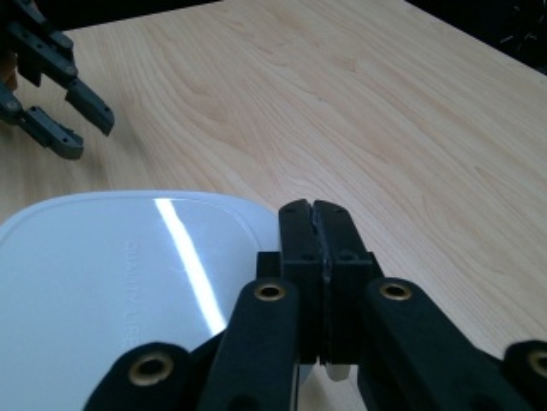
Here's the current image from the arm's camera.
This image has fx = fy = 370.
Q: What's the camera's distance to point (438, 148) (inches)? Tell me briefly.
A: About 12.7 inches from the camera.
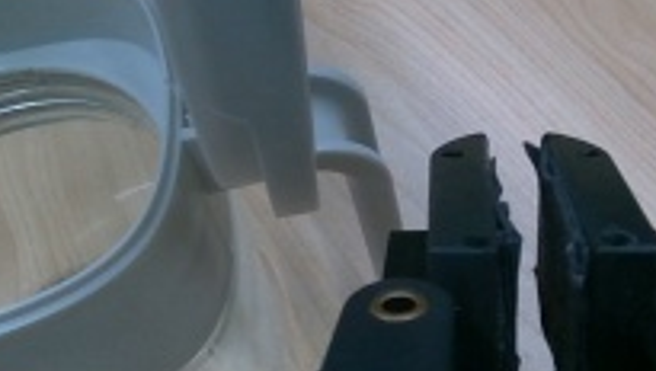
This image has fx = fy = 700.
Q: What's the camera's distance to point (168, 193) (inches)? Tell me briefly.
A: About 4.3 inches from the camera.
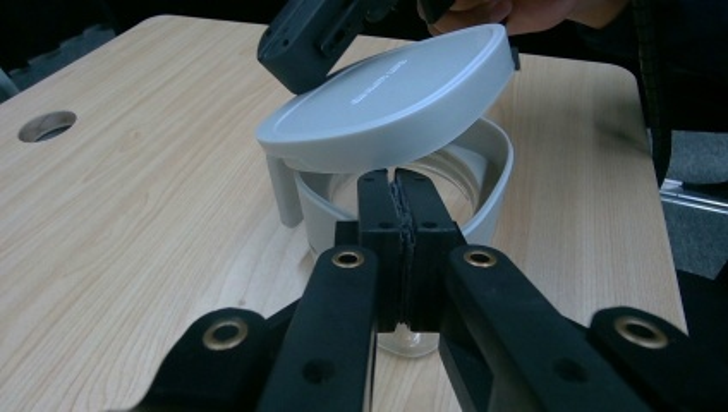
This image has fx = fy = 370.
Q: What's the camera's distance to point (564, 366) (inches)? Tell me briefly.
A: About 2.0 inches from the camera.
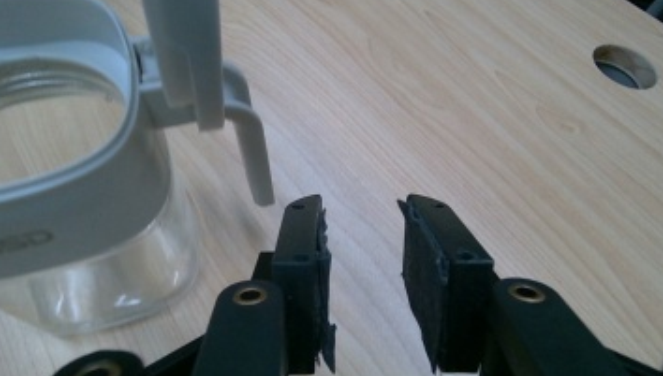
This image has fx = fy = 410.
Q: What's the camera's distance to point (585, 234) (inches)? Tell me briefly.
A: About 9.0 inches from the camera.
